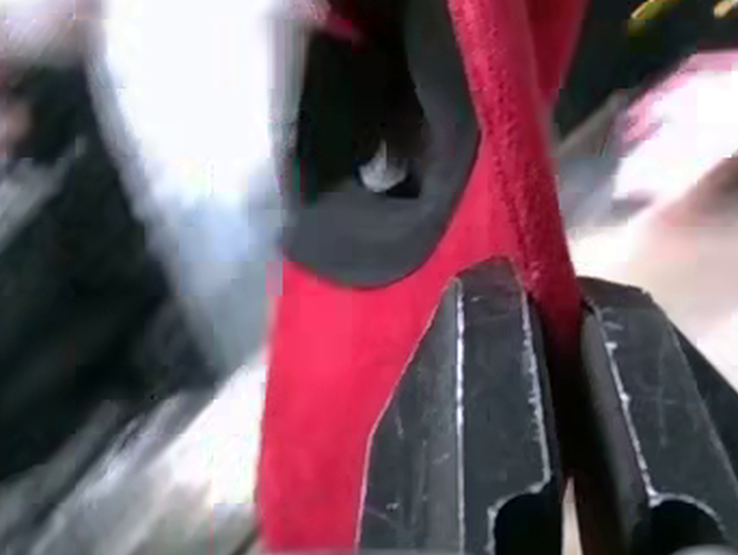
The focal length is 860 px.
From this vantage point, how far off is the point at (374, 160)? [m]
0.223m

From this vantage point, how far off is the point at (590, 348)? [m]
0.076m

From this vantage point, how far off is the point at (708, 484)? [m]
0.061m

